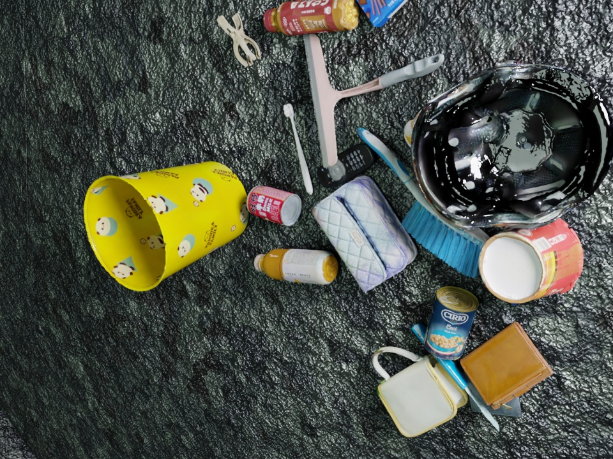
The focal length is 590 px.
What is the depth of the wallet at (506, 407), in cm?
107.3
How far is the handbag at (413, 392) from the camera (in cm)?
113.9
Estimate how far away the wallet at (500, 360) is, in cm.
101.6
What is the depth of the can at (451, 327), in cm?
104.3
